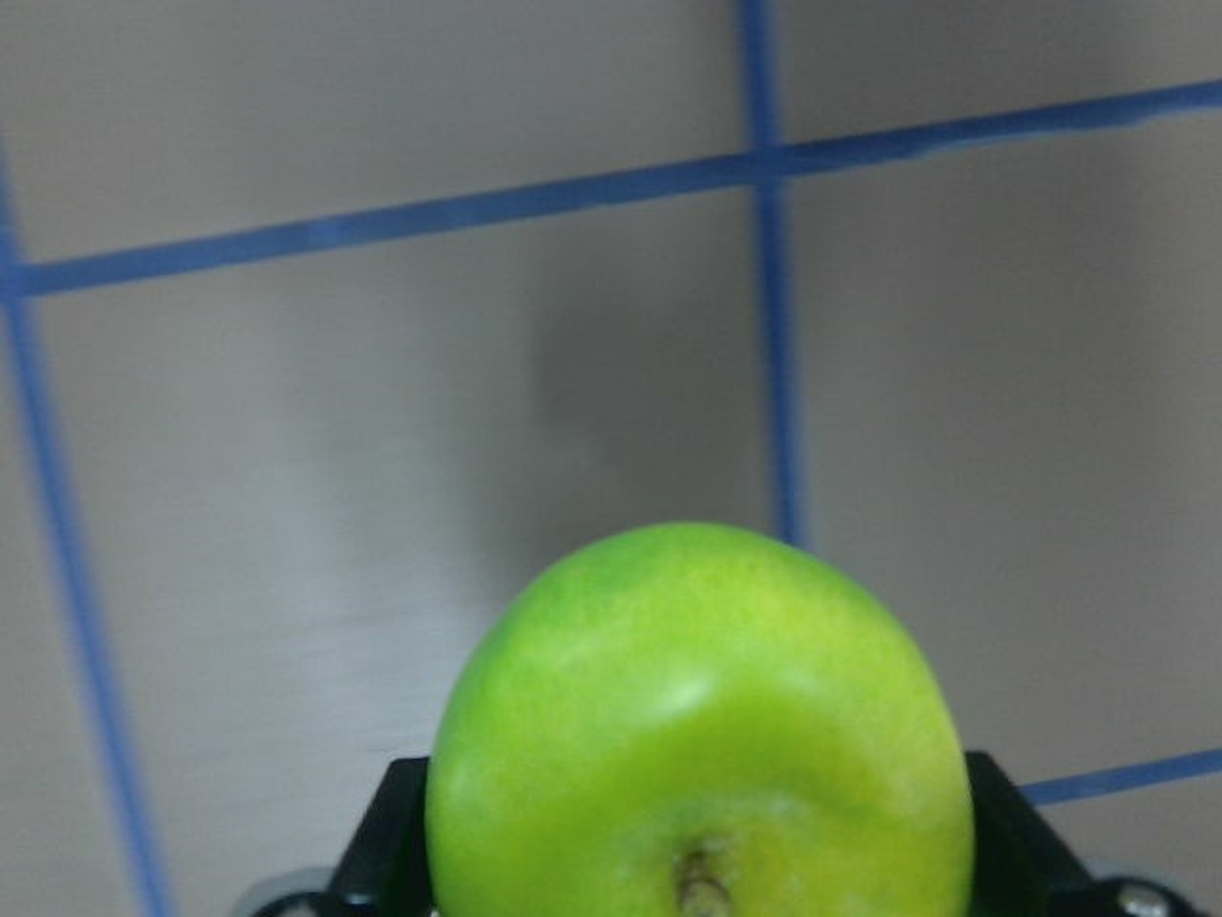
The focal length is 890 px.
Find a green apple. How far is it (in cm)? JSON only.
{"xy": [694, 726], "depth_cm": 11.5}
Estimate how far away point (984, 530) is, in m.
0.310
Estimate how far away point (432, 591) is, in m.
0.303
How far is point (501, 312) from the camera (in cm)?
28.6
